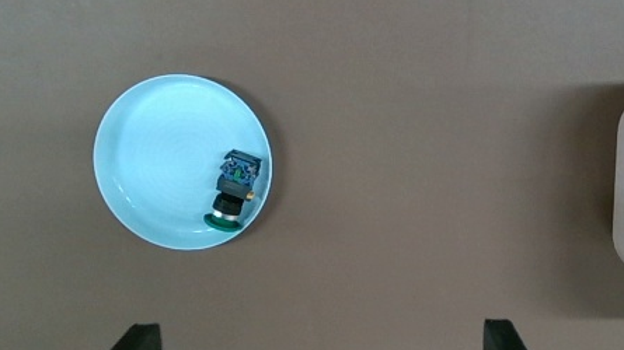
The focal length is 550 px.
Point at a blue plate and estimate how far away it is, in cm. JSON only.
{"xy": [170, 128], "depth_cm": 56.6}
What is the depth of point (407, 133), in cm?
56.1
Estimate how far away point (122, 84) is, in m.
0.562
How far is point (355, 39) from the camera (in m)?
0.548
